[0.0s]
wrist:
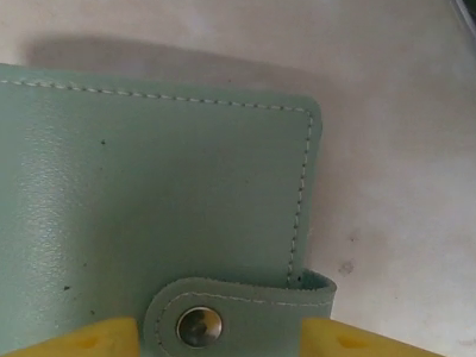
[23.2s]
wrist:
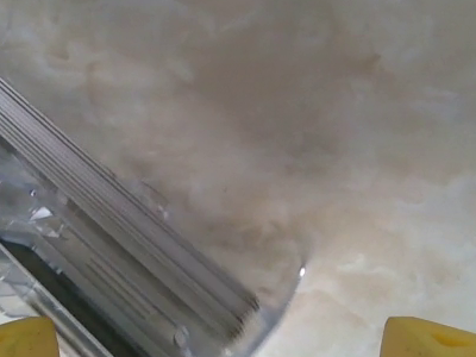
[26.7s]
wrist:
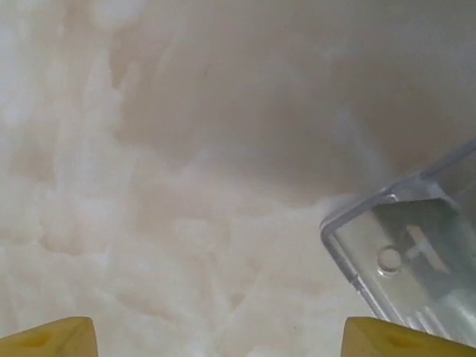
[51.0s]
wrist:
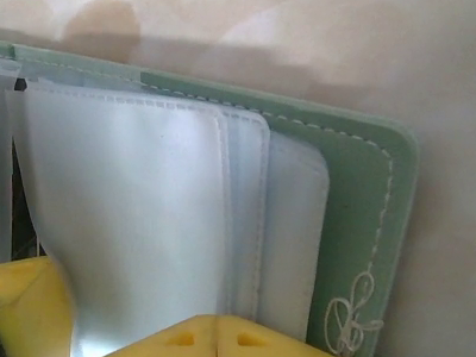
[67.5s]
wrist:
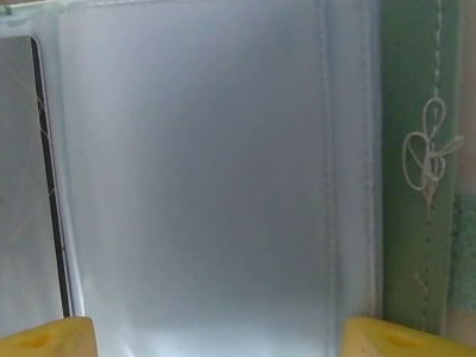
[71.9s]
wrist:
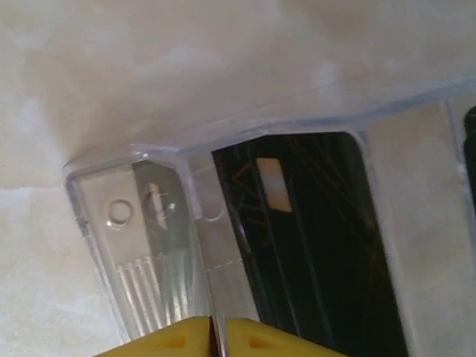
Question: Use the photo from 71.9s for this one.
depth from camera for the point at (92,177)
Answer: roughly 13.4 centimetres

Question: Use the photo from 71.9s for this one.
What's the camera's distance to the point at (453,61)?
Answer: roughly 15.3 centimetres

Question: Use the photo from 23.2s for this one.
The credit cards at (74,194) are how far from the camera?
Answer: roughly 10.6 centimetres

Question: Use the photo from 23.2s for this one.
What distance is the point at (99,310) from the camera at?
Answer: roughly 15.6 centimetres

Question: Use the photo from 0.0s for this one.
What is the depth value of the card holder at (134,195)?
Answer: roughly 9.5 centimetres

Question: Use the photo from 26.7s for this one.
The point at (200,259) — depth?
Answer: roughly 15.0 centimetres

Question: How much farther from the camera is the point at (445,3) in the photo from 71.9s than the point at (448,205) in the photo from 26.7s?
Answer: 2.3 centimetres

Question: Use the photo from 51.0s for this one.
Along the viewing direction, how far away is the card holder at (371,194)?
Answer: roughly 7.8 centimetres

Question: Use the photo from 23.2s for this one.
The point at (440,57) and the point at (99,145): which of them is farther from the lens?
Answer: the point at (99,145)

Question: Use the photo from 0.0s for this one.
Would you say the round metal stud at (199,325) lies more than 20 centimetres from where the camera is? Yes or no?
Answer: no

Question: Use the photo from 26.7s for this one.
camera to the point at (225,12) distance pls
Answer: roughly 14.4 centimetres

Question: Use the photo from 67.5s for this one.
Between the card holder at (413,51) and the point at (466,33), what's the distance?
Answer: roughly 0.9 centimetres

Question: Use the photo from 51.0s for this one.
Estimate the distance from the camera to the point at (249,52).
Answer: roughly 8.7 centimetres

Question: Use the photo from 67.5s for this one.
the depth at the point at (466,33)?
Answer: roughly 7.9 centimetres

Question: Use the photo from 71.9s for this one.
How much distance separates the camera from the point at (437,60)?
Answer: roughly 15.2 centimetres

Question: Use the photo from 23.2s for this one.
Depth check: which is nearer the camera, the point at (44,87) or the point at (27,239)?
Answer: the point at (27,239)

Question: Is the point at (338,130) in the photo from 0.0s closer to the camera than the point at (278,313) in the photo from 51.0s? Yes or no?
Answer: no

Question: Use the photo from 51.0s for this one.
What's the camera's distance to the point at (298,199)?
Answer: roughly 8.2 centimetres

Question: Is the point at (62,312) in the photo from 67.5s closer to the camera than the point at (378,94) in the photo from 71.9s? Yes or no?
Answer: yes

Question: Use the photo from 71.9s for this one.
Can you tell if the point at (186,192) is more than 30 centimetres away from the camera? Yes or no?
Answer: no

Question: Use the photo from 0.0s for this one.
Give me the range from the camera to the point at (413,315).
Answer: roughly 13.7 centimetres

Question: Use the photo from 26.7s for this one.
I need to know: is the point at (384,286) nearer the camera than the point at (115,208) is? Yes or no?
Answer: yes

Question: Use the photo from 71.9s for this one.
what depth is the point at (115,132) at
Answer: roughly 13.4 centimetres

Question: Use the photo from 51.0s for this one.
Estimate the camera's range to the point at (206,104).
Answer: roughly 8.8 centimetres

